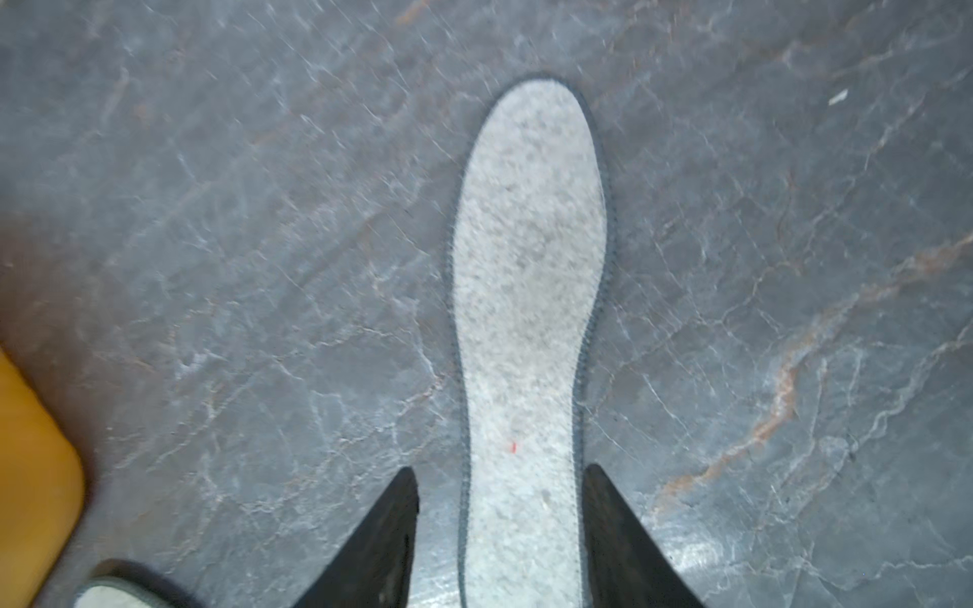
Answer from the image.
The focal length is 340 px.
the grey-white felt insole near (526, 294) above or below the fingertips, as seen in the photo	above
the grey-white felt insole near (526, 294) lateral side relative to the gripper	right
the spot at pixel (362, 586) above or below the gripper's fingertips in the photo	below
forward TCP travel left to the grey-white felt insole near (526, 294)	8cm
